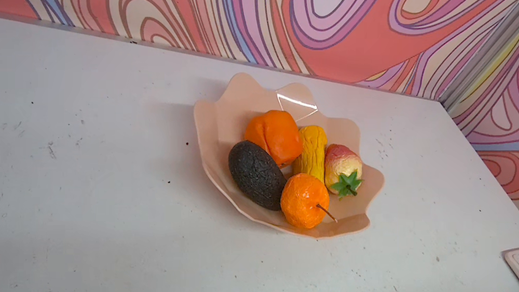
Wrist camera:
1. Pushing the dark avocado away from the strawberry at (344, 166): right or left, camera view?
Left
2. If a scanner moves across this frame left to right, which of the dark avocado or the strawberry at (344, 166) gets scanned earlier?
The dark avocado
